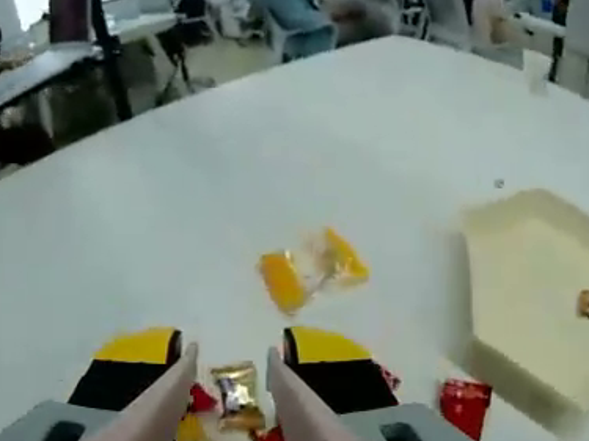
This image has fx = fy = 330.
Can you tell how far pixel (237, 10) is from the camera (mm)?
3665
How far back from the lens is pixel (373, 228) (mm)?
289
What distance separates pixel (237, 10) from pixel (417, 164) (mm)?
4322
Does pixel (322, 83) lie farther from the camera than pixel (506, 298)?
yep
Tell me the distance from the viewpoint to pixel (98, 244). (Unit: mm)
274
